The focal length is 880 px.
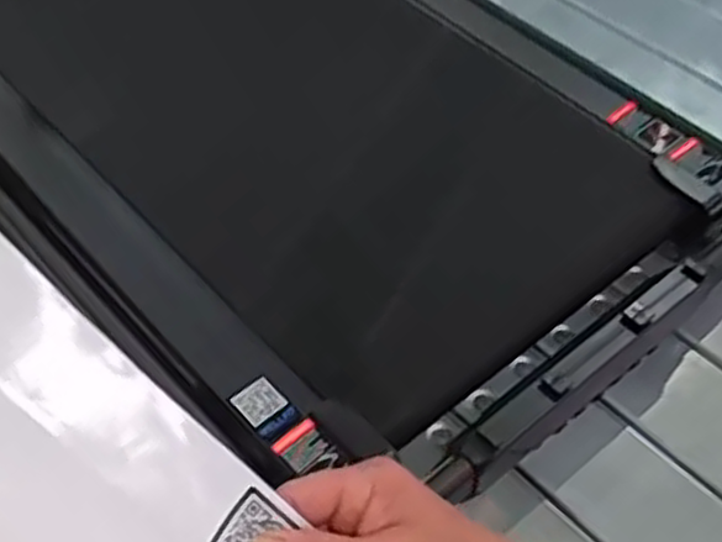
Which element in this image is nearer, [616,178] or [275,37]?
[616,178]

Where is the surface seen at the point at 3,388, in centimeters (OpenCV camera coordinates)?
(-12.0, 3.9, 28.6)

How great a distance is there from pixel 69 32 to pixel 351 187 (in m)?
0.365

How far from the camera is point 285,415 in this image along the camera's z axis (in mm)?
639

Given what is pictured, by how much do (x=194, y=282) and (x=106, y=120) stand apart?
364 millimetres

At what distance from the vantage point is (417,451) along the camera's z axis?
0.700 m

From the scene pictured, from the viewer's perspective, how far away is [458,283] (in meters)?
0.917

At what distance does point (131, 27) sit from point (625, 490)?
695 millimetres

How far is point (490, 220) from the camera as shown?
0.858 m

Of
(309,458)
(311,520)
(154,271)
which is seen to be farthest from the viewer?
(154,271)

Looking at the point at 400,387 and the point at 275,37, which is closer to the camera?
the point at 275,37

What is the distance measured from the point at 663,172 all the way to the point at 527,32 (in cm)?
22.6

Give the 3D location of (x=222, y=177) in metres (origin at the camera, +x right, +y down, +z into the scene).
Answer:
(-0.157, -0.104, 0.999)

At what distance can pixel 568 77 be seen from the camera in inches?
35.30

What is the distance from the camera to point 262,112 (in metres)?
0.950

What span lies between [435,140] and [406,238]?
12.2cm

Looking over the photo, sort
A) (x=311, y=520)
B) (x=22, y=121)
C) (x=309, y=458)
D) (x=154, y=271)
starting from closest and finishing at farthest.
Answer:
1. (x=311, y=520)
2. (x=309, y=458)
3. (x=154, y=271)
4. (x=22, y=121)

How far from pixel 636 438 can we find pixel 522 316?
23.4 cm

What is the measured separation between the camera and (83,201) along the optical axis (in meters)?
0.786

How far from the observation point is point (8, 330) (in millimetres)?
288

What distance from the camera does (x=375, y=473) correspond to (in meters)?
0.355

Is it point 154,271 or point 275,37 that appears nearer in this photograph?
point 154,271

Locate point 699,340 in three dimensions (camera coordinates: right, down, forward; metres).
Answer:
(0.301, 0.064, 0.792)
